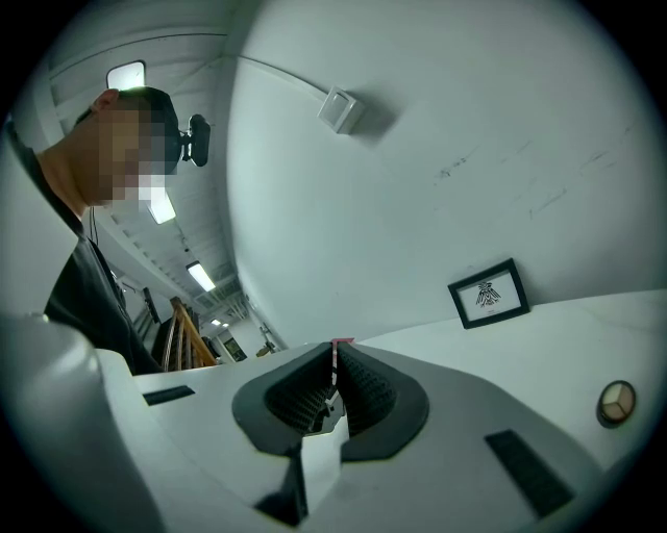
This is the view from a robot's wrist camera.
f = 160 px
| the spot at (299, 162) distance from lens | 474 millimetres |
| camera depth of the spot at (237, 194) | 1020 millimetres |
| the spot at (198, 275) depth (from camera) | 2020 millimetres |
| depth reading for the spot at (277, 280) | 1207 millimetres |
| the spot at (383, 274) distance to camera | 465 millimetres |
